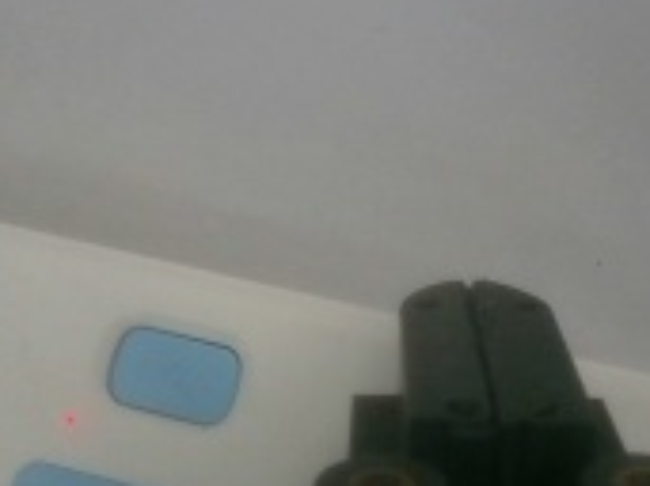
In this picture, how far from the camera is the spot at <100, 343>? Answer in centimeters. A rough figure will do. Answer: Roughly 12 cm.
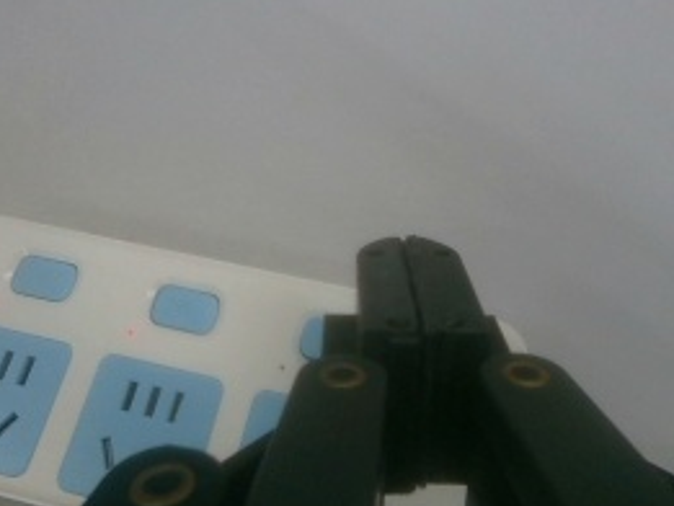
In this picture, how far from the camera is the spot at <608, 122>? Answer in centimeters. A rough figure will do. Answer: Roughly 20 cm.
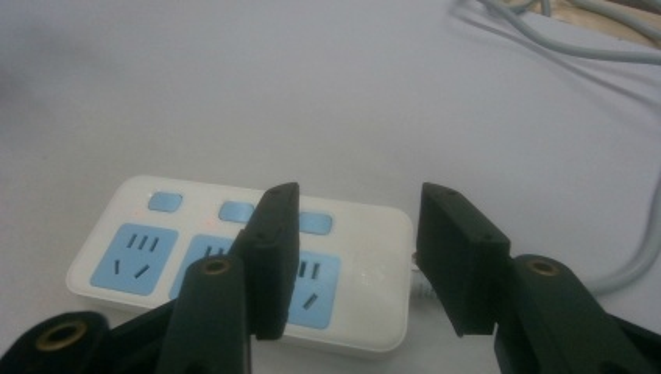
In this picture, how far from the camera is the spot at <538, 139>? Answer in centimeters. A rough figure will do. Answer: Roughly 24 cm.
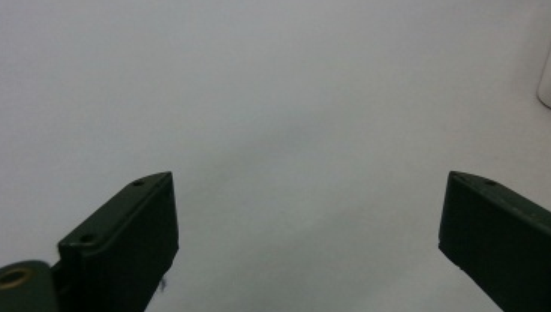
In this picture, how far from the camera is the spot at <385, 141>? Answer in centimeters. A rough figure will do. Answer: Roughly 20 cm.
